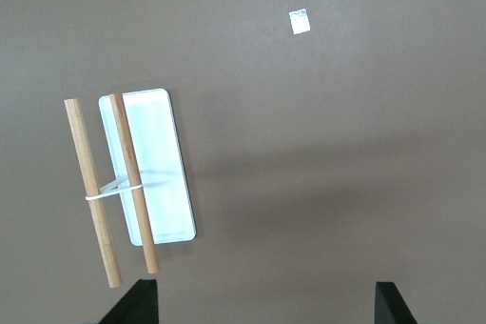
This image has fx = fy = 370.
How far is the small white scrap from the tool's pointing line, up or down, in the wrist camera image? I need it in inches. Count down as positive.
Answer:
-8.4
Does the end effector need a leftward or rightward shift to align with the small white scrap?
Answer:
right
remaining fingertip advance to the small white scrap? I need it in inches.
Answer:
15.1
